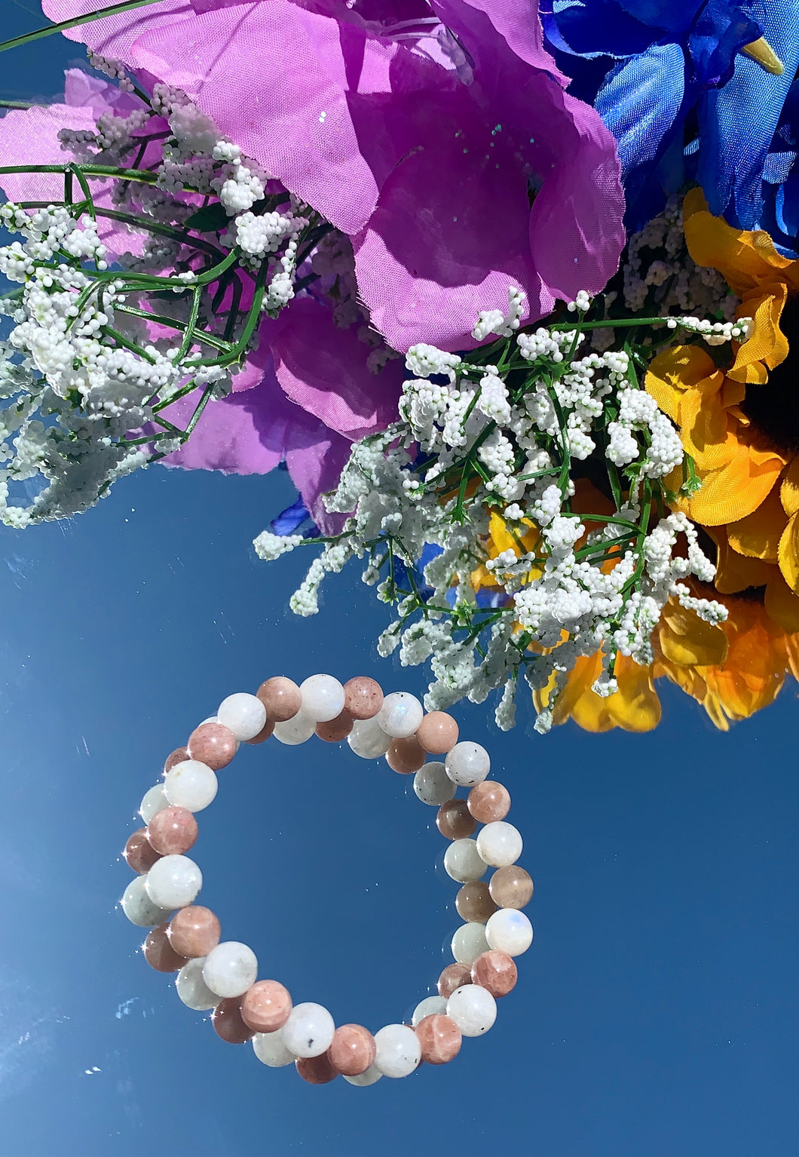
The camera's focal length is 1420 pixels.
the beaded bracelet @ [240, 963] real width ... 6.9 cm
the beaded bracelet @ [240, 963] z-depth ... 23.1 cm
